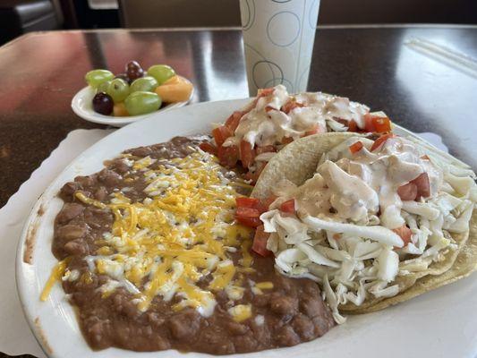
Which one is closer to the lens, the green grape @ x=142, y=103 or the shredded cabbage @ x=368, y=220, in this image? shredded cabbage
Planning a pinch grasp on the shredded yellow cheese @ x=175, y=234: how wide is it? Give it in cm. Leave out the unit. 9.7
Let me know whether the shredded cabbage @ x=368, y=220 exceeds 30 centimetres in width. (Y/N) N
